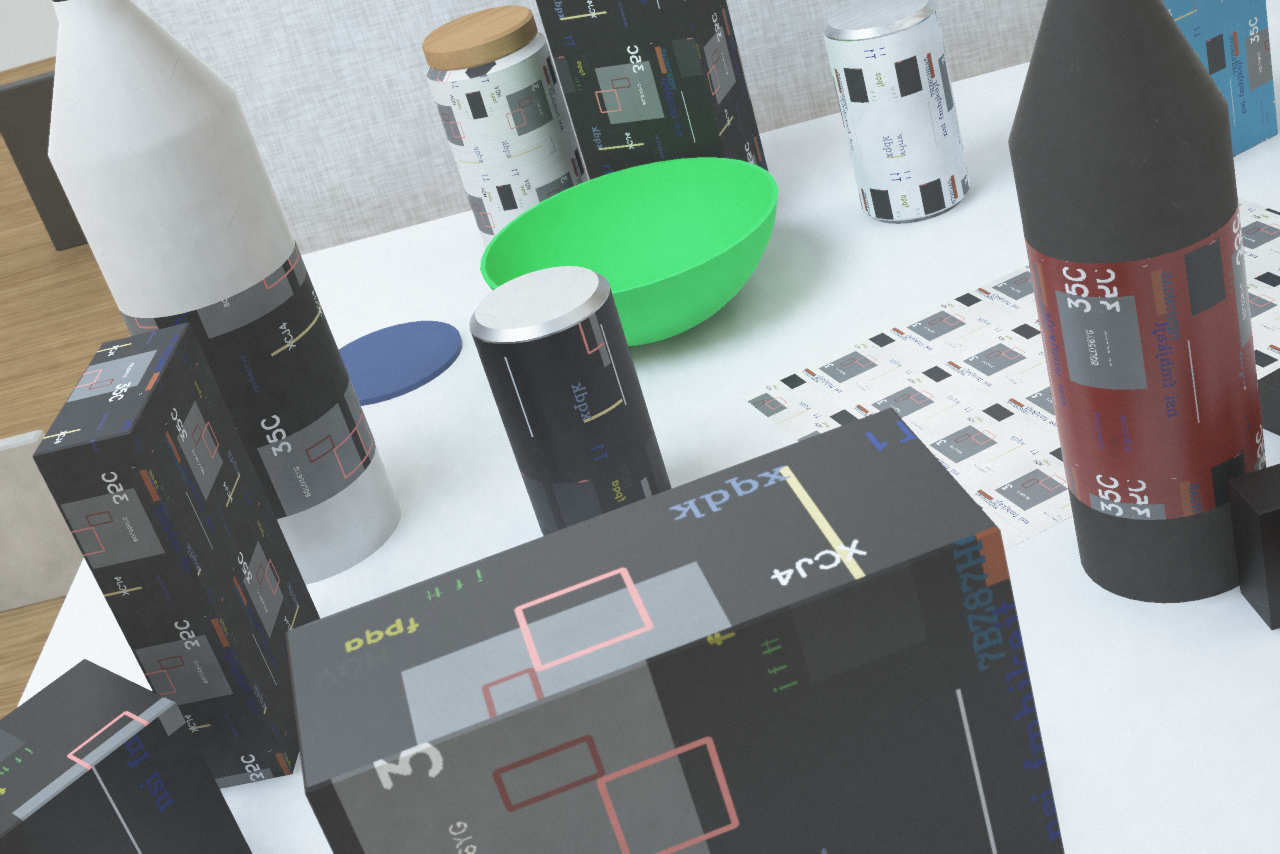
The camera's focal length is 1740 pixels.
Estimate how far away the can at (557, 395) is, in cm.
79.0
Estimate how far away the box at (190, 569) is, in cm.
72.6
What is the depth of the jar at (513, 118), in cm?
112.7
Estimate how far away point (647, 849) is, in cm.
39.4
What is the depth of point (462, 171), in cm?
113.3
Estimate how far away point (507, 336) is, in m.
0.762
